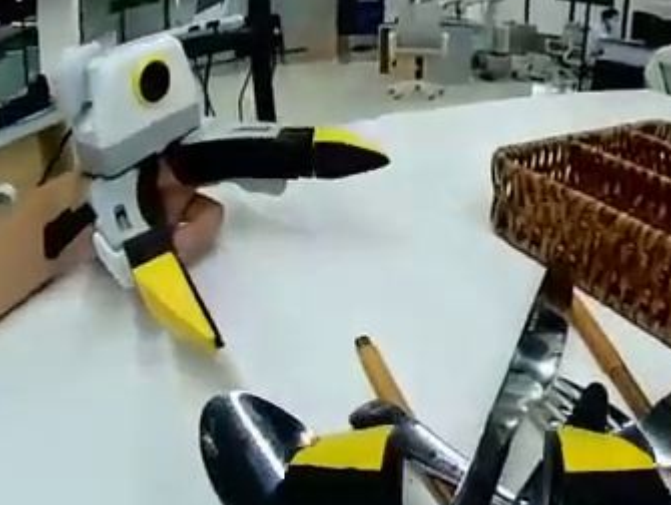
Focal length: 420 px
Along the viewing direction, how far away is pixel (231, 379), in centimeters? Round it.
about 19 cm

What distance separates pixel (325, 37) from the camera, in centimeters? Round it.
about 540 cm

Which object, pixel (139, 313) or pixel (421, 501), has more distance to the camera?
pixel (139, 313)

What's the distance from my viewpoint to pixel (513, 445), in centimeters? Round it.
about 13 cm

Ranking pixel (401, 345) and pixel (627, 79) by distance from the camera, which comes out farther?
pixel (627, 79)

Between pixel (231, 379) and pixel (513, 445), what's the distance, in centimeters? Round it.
about 13 cm

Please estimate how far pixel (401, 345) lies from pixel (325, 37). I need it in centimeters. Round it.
about 602 cm

